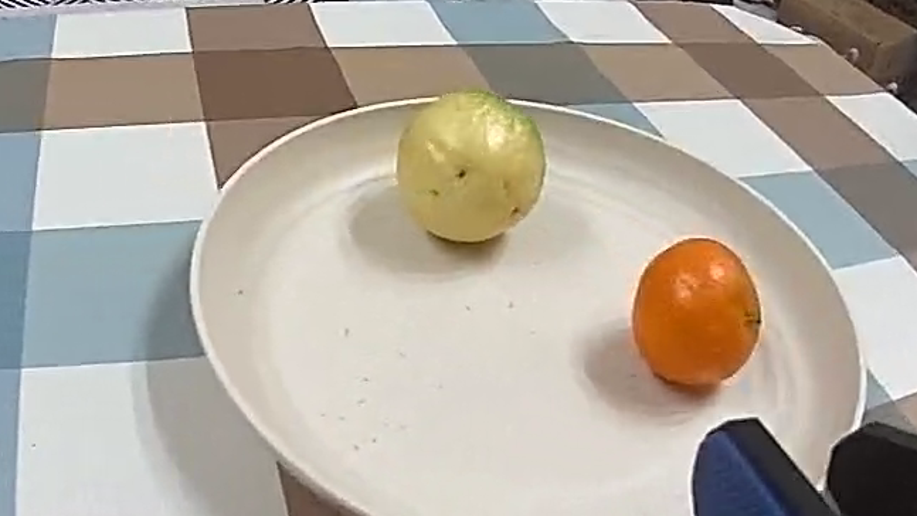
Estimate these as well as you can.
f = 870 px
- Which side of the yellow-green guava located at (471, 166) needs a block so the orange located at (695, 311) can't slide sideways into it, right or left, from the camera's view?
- Right.
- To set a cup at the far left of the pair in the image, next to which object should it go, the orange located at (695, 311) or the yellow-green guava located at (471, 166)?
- The yellow-green guava.
